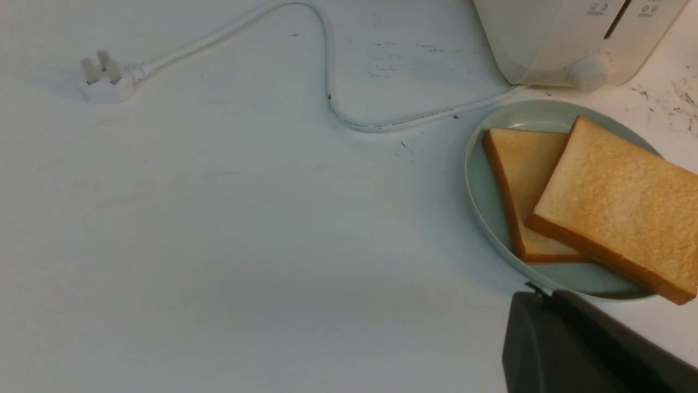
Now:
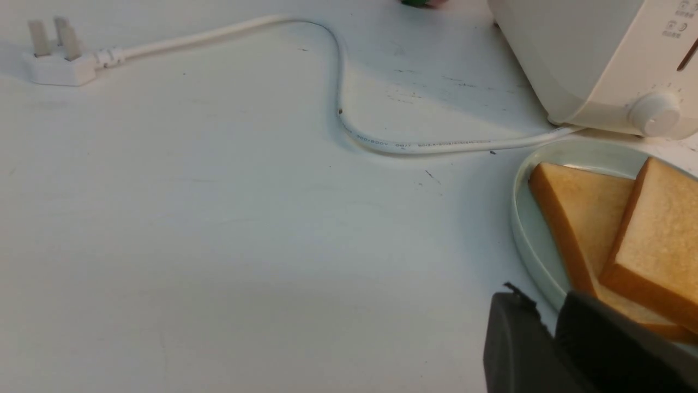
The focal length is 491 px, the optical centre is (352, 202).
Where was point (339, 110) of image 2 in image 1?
[328, 96]
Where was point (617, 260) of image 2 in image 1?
[535, 210]
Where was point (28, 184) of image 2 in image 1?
[111, 193]
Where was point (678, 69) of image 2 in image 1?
[605, 37]
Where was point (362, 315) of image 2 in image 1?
[355, 265]
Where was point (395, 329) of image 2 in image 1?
[377, 273]
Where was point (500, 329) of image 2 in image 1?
on the gripper
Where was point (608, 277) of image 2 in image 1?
[531, 222]
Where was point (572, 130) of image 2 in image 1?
[526, 86]
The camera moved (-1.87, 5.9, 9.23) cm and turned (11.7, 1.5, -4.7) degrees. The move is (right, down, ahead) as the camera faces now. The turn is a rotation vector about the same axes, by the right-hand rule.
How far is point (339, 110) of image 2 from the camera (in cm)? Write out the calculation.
Same point in image 1: (328, 96)
Lens distortion: small
Corrected for the turn = (328, 96) rotated by (-11.7, -1.5, 4.7) degrees = (320, 196)
Shift in y = 196 - 110 = 86 px
Pixels from centre = 196 - 202 = -6 px
Depth = (focal length * move down - pixels from centre * move ahead) / shift = (491 * 5.9 - (-6) * 9.23) / 86 = (2896.9 - (-55.38)) / 86 = 2952.28 / 86 = 34.3 cm
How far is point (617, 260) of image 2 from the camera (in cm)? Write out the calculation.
Same point in image 1: (535, 210)
Lens distortion: small
Corrected for the turn = (535, 210) rotated by (-11.7, -1.5, 4.7) degrees = (520, 326)
Shift in x = 520 - 617 = -97 px
Pixels from centre = 520 - 352 = 168 px
Depth = (focal length * move right - pixels from centre * move ahead) / shift = (491 * (-1.87) - 168 * 9.23) / (-97) = (-918.17 - 1550.64) / (-97) = -2468.81 / (-97) = 25.5 cm
